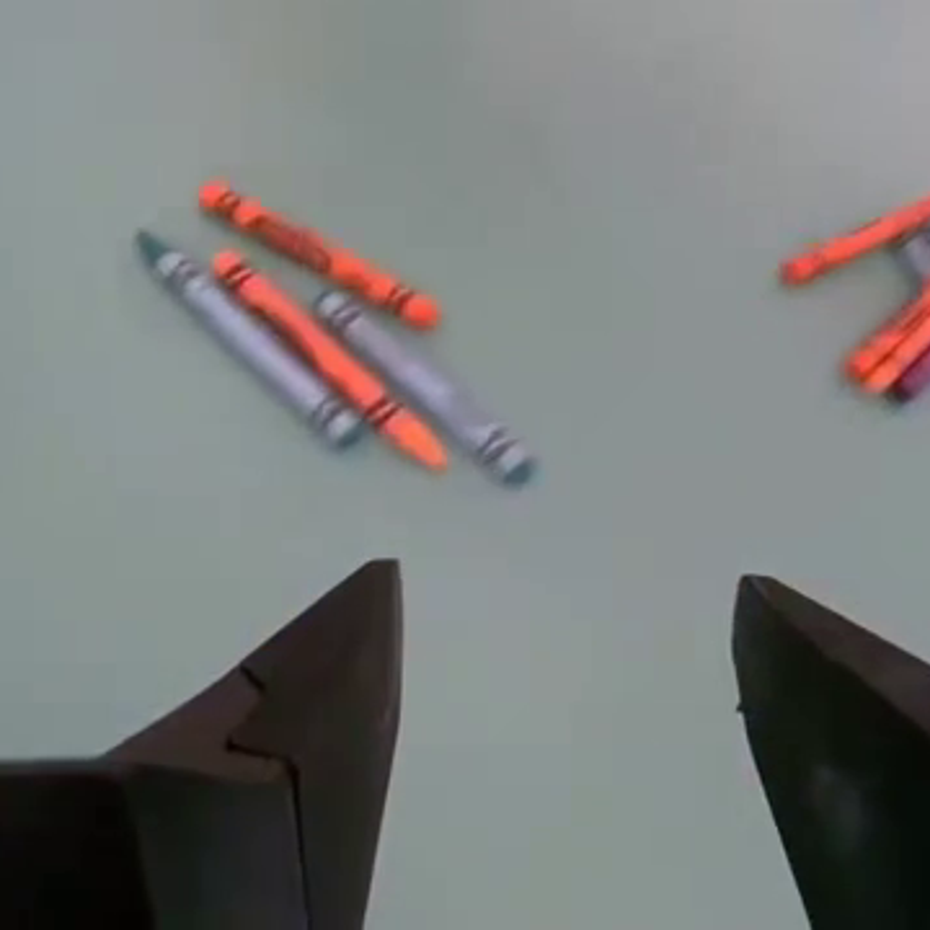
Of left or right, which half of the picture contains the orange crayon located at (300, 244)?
left
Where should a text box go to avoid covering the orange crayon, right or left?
right
